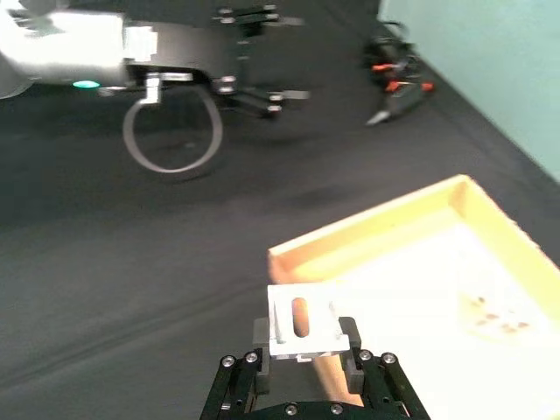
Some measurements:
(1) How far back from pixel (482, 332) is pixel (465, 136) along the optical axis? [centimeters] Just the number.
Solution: 12.7
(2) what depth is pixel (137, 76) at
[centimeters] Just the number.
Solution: 28.6
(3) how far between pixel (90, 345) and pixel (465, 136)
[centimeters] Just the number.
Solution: 43.3
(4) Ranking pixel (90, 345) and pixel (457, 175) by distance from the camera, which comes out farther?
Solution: pixel (457, 175)
